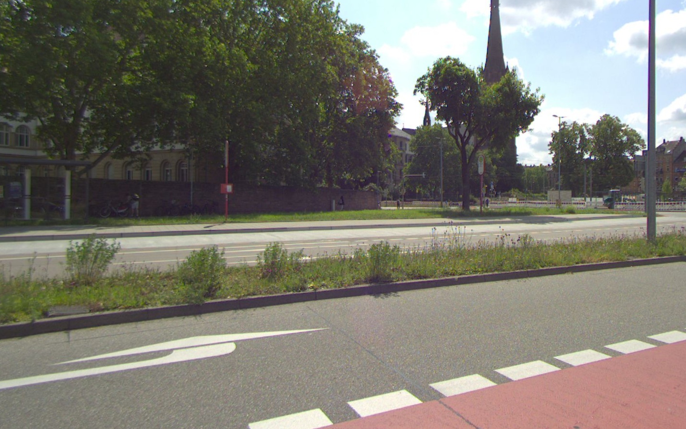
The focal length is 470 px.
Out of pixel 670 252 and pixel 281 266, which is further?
pixel 670 252

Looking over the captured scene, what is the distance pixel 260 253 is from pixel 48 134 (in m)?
27.7

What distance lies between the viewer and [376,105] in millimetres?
46243

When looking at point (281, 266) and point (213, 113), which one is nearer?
point (281, 266)

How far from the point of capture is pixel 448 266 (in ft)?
25.8

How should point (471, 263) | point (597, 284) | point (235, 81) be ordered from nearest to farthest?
point (597, 284) → point (471, 263) → point (235, 81)

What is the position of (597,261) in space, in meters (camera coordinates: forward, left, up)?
(8.93, -4.99, -0.90)

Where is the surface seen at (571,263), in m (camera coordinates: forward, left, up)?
(8.67, -4.32, -0.90)

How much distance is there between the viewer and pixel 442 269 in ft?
25.8

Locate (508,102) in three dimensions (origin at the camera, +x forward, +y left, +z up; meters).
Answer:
(31.66, -11.45, 7.45)

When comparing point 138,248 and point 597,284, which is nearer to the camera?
point 597,284

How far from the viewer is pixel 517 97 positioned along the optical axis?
107ft

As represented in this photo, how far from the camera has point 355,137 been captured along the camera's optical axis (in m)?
42.5

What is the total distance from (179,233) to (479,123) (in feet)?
74.7

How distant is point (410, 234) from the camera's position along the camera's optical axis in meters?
16.9

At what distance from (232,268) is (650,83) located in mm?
11083

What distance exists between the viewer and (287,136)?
39204mm

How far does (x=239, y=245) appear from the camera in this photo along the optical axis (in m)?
14.0

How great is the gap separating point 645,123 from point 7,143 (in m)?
68.0

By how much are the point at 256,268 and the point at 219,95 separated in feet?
86.3

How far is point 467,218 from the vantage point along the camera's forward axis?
24273 millimetres

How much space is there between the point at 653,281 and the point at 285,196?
122 feet

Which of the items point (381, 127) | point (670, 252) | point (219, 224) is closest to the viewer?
point (670, 252)
